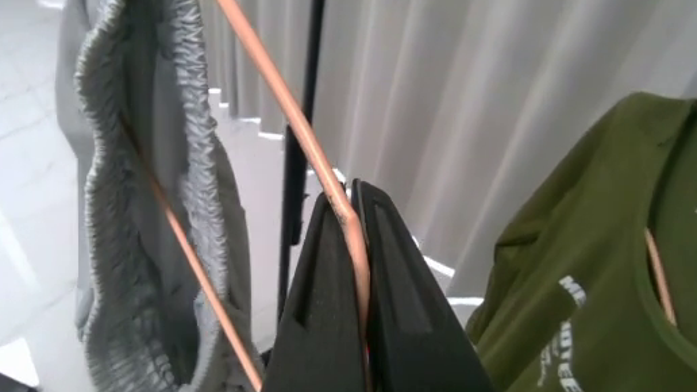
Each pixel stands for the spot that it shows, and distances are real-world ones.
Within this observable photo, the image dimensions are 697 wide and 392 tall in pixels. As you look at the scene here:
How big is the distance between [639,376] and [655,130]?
234 millimetres

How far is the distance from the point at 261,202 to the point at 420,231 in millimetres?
630

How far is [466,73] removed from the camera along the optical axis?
4.024ft

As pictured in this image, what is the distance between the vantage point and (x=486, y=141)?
124.6 cm

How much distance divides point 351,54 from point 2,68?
1.95m

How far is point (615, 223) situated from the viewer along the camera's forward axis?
1.481ft

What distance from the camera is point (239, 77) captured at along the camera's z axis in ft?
6.63

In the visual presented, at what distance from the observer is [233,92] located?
6.865 feet

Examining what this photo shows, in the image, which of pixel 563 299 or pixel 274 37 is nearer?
pixel 563 299

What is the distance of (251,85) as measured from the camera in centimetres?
199.5

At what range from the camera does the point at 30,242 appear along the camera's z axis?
4.495 ft

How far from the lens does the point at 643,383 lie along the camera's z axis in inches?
15.06

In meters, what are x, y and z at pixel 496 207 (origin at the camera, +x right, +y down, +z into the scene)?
(0.408, 0.032, 1.245)

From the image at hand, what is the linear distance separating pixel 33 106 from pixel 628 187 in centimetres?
235.3

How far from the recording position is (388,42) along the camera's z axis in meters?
1.36

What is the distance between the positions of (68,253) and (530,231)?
1411 mm

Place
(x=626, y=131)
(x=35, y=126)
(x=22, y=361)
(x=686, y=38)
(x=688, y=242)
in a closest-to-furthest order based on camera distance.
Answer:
(x=688, y=242), (x=626, y=131), (x=686, y=38), (x=22, y=361), (x=35, y=126)

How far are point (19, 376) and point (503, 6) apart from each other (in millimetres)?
1536

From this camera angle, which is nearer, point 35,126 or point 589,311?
point 589,311

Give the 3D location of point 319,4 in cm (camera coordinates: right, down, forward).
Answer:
(-4.1, -26.7, 61.3)

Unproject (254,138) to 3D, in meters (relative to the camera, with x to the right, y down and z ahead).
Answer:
(-0.448, -0.274, 2.052)

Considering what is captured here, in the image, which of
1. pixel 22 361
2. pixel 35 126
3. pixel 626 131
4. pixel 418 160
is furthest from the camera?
pixel 35 126

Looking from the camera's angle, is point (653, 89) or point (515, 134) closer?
point (653, 89)
